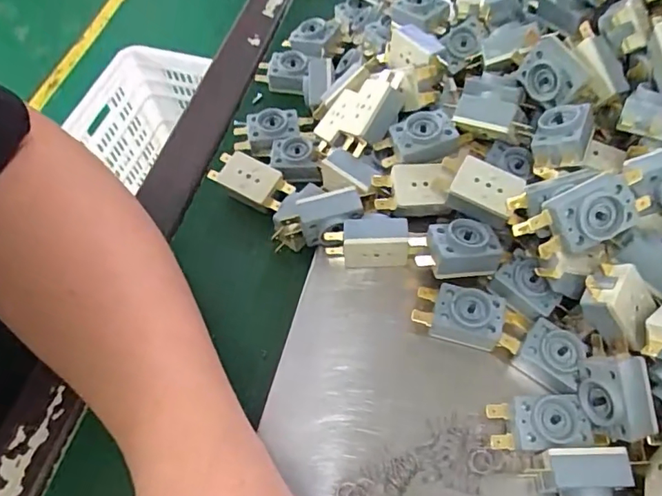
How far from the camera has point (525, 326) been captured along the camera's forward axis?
26.9 centimetres

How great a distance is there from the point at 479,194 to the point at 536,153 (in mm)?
41

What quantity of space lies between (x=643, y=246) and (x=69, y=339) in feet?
0.920

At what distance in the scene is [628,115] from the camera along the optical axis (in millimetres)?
272

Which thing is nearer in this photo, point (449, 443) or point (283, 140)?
point (449, 443)

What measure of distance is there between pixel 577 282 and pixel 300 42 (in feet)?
0.997

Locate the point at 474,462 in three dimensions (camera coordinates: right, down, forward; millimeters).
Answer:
(70, 104, 236)

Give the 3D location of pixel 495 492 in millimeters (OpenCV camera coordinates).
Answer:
(79, 117, 232)

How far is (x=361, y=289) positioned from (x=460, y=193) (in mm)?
78

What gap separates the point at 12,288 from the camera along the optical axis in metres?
0.269

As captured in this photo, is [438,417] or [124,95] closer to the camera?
[438,417]

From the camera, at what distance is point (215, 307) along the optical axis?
13.09 inches

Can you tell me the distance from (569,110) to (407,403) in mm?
179

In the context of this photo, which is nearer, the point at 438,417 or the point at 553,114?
the point at 438,417

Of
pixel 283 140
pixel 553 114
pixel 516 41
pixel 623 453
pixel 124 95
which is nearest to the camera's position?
pixel 623 453

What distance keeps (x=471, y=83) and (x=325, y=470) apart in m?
0.240

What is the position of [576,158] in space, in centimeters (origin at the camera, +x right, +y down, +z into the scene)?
(13.0, -4.7, 25.9)

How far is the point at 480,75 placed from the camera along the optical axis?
32.1 centimetres

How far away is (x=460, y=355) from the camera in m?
0.272

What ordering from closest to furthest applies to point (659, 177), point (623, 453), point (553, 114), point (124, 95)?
point (623, 453) < point (659, 177) < point (553, 114) < point (124, 95)

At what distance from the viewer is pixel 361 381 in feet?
0.869

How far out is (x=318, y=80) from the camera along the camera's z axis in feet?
1.255

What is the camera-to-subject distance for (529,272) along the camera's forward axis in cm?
27.1
